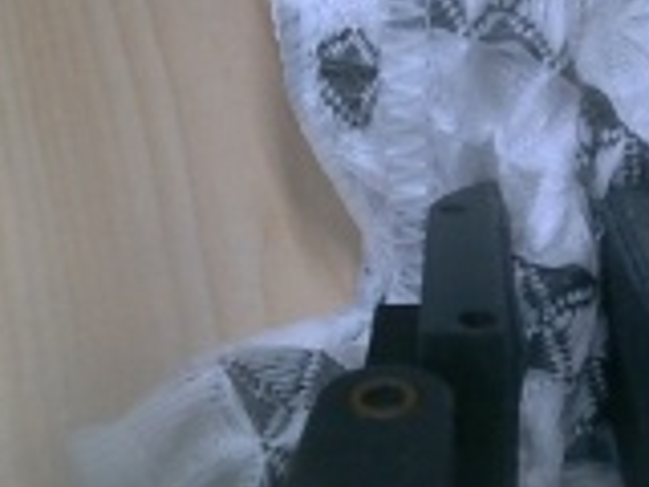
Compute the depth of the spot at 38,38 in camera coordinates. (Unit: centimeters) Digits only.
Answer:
16.3
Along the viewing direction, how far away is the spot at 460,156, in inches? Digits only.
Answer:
3.8
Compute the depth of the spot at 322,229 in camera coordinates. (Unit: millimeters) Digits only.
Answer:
133
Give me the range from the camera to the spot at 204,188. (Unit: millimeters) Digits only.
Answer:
141
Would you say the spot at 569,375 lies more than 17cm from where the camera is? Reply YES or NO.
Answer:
NO
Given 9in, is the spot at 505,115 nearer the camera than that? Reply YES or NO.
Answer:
YES
